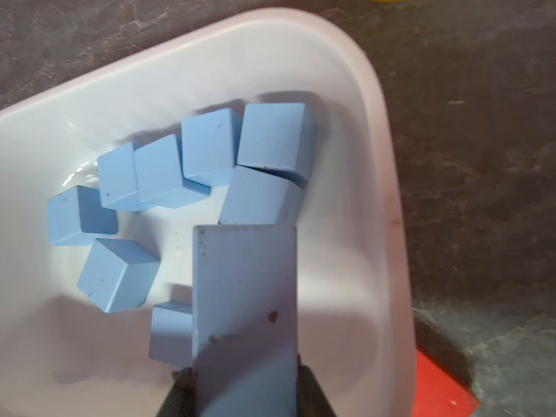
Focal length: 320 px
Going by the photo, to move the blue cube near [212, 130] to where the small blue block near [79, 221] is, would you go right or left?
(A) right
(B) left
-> (B)
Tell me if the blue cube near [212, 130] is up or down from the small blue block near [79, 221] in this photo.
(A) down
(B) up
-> (B)
